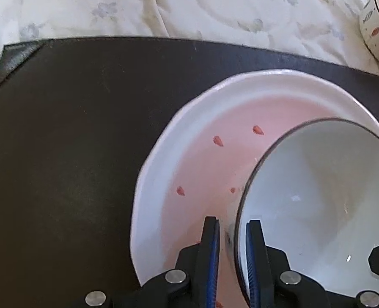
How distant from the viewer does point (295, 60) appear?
21.5 centimetres

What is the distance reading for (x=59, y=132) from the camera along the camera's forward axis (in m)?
0.175

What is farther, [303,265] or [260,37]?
[260,37]

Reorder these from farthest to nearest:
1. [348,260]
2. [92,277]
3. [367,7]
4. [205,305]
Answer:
[367,7], [92,277], [348,260], [205,305]

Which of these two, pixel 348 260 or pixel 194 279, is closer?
pixel 194 279

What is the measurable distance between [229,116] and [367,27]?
0.716ft

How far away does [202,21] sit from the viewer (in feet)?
0.690

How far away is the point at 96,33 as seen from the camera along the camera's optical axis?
0.633ft

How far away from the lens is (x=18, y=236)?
0.157 meters

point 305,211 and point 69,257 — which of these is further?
point 69,257

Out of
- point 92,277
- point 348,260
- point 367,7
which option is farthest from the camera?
point 367,7

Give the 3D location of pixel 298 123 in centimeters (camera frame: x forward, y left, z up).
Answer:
(16.9, -7.5, 2.2)

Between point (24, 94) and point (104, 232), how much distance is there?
12.5 cm

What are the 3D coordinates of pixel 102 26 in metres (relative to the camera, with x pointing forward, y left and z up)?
(0.195, 0.077, 0.107)

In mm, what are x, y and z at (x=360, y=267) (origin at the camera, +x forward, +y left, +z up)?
(121, -101, -69)

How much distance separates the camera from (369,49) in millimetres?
228

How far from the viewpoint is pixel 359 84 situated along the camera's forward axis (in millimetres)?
220

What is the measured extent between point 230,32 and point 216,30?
0.52 inches

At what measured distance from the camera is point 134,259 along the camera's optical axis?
120 millimetres

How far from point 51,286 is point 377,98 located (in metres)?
0.346

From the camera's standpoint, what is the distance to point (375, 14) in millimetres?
196

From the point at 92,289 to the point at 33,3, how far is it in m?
0.255

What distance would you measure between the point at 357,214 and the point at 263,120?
8.6cm
